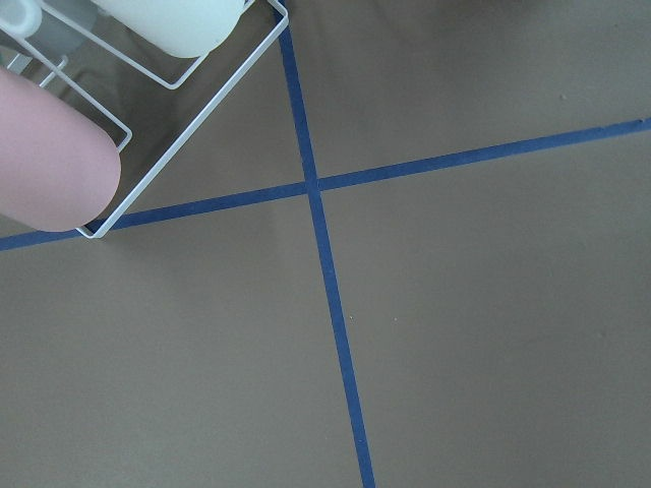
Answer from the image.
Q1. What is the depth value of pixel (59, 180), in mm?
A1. About 271 mm from the camera.

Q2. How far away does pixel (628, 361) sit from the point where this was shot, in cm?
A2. Roughly 38.0 cm from the viewpoint.

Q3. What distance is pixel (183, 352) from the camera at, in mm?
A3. About 373 mm from the camera.

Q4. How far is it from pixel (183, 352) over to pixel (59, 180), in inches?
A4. ~6.4 in

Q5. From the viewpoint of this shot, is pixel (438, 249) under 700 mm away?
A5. yes

